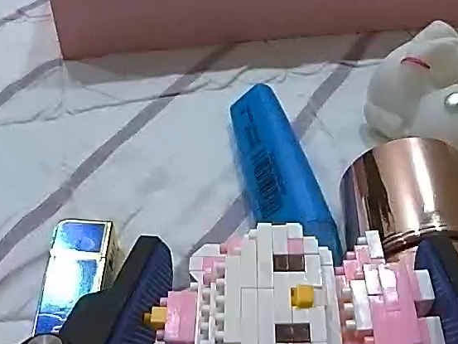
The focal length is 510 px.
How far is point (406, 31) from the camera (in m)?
0.283
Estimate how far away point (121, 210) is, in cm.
17.5
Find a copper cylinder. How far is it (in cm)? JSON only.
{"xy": [421, 193], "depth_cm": 14.2}
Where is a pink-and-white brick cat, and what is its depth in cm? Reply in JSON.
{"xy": [291, 330], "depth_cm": 8.8}
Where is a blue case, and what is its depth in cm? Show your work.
Position in the image: (280, 166)
Edge pixels: (244, 197), (310, 167)
Apparent span = sqrt((310 - 244)^2 + (197 - 167)^2) = 72 px
Real span: about 2.6 cm
Distance from the camera = focal length * real span / apparent span = 510 * 2.6 / 72 = 18.4 cm
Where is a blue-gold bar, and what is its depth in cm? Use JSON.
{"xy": [76, 269], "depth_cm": 14.3}
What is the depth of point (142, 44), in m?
0.248
